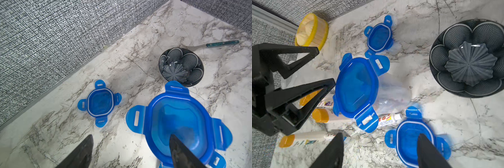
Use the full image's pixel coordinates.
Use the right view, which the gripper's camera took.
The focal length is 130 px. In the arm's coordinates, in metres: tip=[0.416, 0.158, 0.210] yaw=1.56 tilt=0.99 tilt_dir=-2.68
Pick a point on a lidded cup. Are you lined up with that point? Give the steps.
Lidded cup: pixel (358, 85)
Where the gripper would land if lowered straight down: (441, 130)
Offset right in the image ≈ -0.084 m
Offset up in the image ≈ 0.062 m
Image right, in the arm's axes = (cos(yaw), sin(yaw)) = (cos(1.56), sin(1.56)) = (0.011, 1.000)
Image up, in the arm's axes = (-sin(yaw), cos(yaw)) = (-1.000, 0.011)
Move = offset right * image right + offset up * image up = -0.084 * (0.011, 1.000) + 0.062 * (-1.000, 0.011) = (-0.063, -0.083) m
New position = tip + move = (0.416, 0.158) + (-0.063, -0.083) = (0.353, 0.075) m
Length of the move = sqrt((-0.063)^2 + (-0.083)^2) = 0.104 m
Lined up (within 0.02 m)? 0.104 >= 0.02, so no
